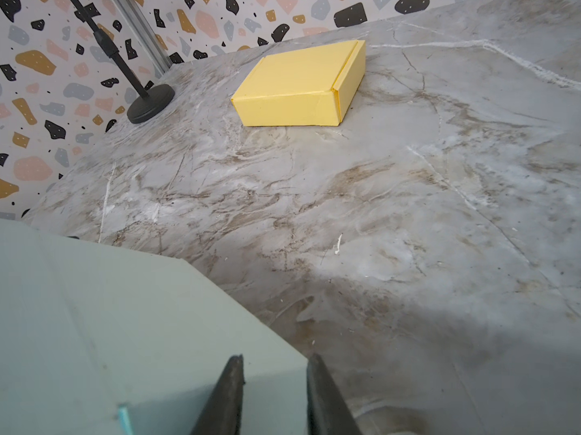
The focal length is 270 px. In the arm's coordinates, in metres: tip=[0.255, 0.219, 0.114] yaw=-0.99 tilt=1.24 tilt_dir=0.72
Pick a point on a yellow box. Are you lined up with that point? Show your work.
Yellow box: at (298, 89)
Where the gripper would land if lowered vertically: (336, 417)
Error right in the picture ≈ 0.015 m (measured in the arm's xy plane; from this camera angle, the point appears left of the landing spot)
Error up in the picture ≈ 0.291 m
Picture right, in the arm's axes = (cos(yaw), sin(yaw)) = (cos(-0.99), sin(-0.99)) = (0.549, -0.836)
Picture up, in the arm's axes = (-sin(yaw), cos(yaw)) = (0.836, 0.549)
Move = error right × picture right + error up × picture up = 0.015 × (0.549, -0.836) + 0.291 × (0.836, 0.549) = (0.252, 0.147) m
Goal = tip + move = (0.255, 0.219) + (0.252, 0.147) = (0.507, 0.366) m
Length of the move = √(0.252² + 0.147²) = 0.292 m
Lined up (within 0.02 m)? 0.292 ≥ 0.02, so no
